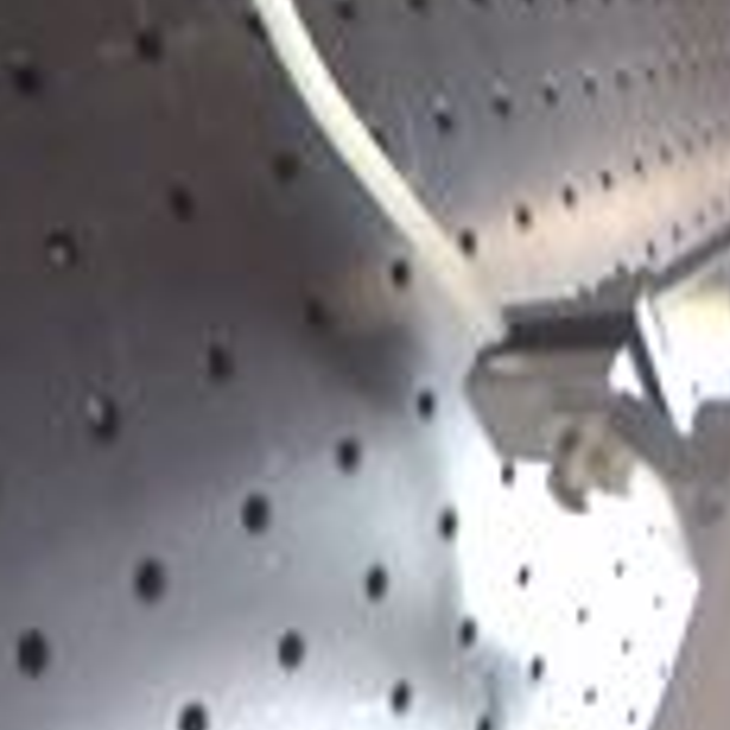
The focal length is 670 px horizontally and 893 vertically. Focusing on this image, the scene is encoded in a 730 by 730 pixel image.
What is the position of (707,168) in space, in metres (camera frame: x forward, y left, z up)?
(0.273, -0.156, 0.068)

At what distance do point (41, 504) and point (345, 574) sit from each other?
0.226ft

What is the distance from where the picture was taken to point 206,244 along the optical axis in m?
0.128

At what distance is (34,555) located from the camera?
10.7cm

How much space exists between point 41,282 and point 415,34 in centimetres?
10.3

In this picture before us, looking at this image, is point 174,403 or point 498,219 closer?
point 174,403

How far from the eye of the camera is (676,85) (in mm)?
255

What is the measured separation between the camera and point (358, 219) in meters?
0.151

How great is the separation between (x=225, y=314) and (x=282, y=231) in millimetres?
19

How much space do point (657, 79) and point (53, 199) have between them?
0.230m

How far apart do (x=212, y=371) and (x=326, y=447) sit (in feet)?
0.093

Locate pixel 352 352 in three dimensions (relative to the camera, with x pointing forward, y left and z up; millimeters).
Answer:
(150, 3, 2)

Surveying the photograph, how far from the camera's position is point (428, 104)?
165 millimetres

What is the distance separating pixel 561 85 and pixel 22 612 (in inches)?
7.33

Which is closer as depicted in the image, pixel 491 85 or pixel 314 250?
pixel 314 250

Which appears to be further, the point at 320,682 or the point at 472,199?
the point at 472,199

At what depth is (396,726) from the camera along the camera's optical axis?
158 millimetres

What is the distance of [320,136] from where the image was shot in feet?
0.474

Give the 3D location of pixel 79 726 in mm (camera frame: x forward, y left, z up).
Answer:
(110, 53, -51)

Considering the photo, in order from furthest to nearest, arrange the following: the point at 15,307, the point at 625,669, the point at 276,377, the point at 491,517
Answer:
the point at 625,669
the point at 491,517
the point at 276,377
the point at 15,307

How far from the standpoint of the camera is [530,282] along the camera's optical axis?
18.9 centimetres

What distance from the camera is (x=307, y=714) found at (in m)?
0.142

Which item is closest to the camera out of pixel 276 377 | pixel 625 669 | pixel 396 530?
pixel 276 377
